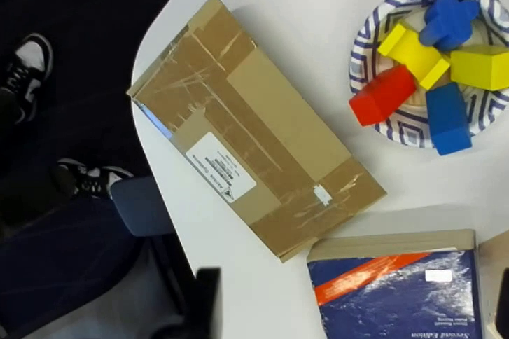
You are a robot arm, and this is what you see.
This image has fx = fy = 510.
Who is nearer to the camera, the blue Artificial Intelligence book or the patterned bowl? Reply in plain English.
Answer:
The patterned bowl is in front.
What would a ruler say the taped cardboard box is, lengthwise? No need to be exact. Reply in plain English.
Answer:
That's around 256 mm.
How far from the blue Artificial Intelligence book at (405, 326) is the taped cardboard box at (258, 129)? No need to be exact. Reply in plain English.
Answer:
~297 mm
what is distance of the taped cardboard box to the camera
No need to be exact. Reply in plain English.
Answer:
Depth: 528 mm.
